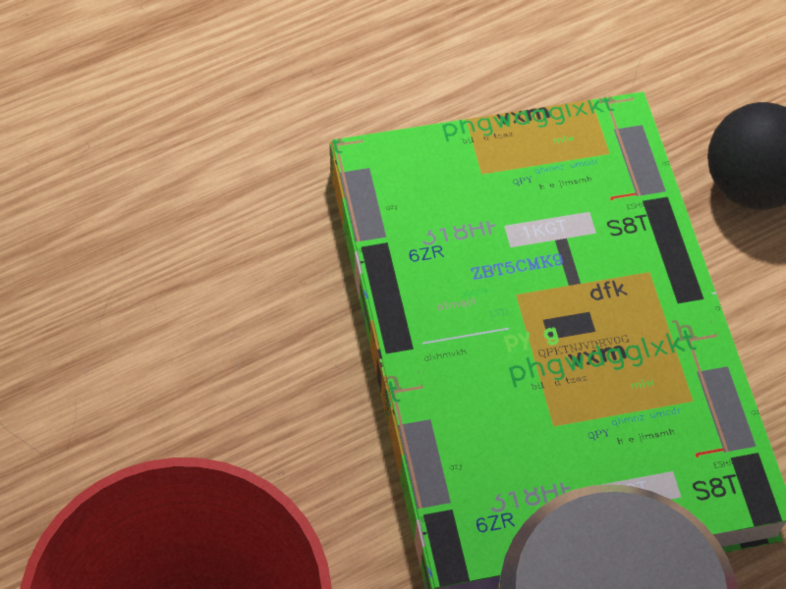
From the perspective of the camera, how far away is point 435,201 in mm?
616

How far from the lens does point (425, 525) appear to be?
0.548m

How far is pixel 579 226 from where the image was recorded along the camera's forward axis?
2.007 feet

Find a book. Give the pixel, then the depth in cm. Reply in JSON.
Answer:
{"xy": [545, 329], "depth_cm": 58.8}

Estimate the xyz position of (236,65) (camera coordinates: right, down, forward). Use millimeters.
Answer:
(-67, -98, 676)

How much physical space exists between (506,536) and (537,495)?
0.019 metres

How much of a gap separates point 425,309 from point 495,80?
0.432 ft

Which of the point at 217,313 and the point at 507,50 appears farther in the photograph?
the point at 507,50

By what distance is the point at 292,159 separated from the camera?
65.2cm

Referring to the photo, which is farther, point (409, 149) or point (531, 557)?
point (409, 149)

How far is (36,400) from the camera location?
593 millimetres

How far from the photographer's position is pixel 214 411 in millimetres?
593

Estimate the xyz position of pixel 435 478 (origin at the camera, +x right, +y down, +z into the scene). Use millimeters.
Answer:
(15, 65, 557)

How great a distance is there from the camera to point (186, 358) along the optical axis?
0.604m

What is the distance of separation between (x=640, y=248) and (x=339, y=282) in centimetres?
11.7

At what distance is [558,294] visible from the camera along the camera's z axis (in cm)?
59.6

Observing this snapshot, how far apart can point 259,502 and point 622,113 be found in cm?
24.6

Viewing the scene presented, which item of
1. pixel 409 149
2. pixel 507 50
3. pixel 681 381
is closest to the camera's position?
pixel 681 381
